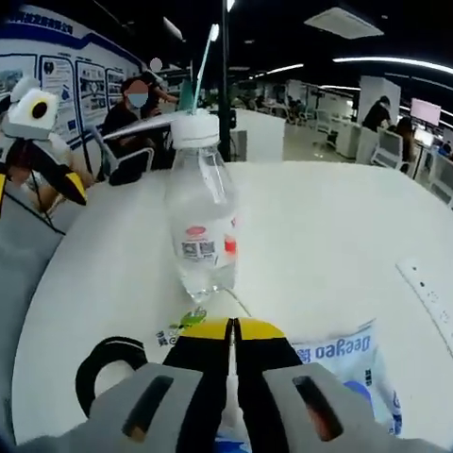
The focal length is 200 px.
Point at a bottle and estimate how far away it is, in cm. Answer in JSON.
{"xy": [199, 195], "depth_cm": 13.0}
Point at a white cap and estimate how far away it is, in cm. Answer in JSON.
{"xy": [193, 131], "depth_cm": 11.0}
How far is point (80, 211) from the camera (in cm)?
36.4
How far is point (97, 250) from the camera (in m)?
0.267
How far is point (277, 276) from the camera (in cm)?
23.5
